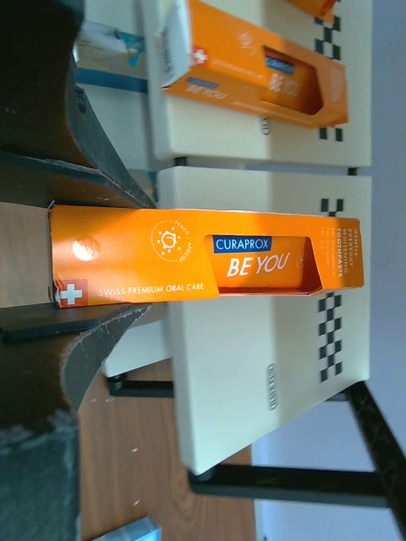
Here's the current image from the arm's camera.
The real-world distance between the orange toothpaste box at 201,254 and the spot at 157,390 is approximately 32.5 cm.
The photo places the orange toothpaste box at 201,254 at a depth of 13.7 cm.
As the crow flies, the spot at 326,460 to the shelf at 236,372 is 37.4 cm.
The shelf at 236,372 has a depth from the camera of 26.5 cm.
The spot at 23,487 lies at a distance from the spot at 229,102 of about 24.0 cm.
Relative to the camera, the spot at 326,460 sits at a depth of 51.8 cm.
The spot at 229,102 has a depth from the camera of 22.3 cm.
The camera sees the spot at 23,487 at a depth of 3.0 cm.
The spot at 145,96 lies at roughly 41.0 cm from the camera.
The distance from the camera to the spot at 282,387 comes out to 29.9 cm.
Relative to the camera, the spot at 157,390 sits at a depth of 41.8 cm.
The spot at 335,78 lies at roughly 25.5 cm from the camera.
